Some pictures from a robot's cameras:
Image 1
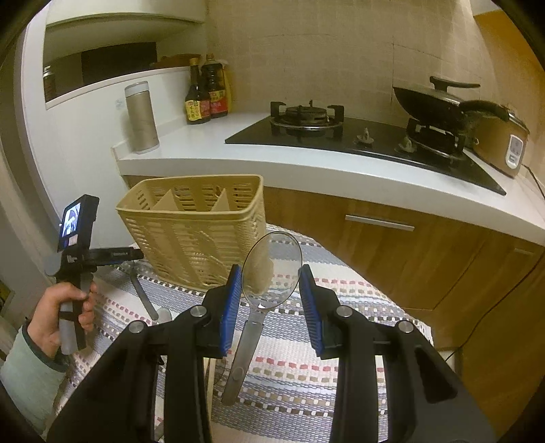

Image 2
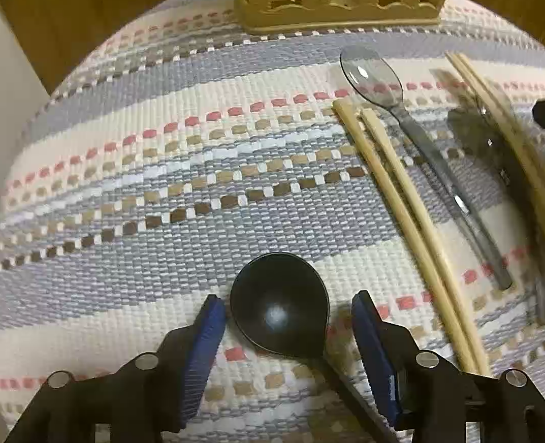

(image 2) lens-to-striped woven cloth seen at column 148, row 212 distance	14.5 centimetres.
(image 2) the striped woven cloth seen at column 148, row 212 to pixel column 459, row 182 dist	16.4 centimetres.
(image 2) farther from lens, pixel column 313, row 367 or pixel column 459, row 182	Pixel column 459, row 182.
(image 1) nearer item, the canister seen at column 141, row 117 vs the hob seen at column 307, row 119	The canister.
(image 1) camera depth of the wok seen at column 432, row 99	32.6 centimetres.
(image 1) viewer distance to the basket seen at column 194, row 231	19.8 centimetres.
